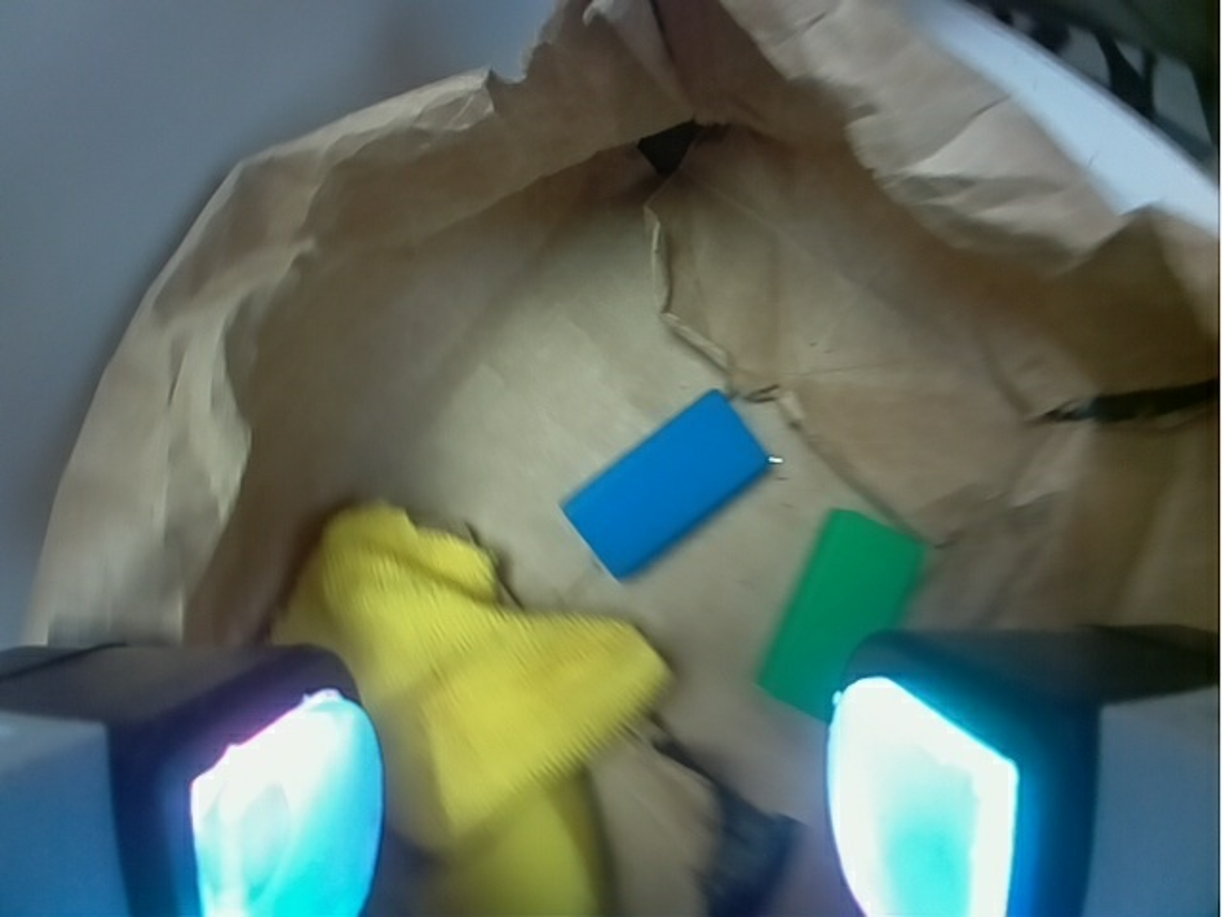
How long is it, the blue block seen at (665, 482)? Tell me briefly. About 0.060 m.
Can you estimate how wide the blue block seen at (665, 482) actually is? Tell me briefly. Around 0.031 m across.
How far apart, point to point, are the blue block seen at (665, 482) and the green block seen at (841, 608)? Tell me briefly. Straight line: 0.064 m.
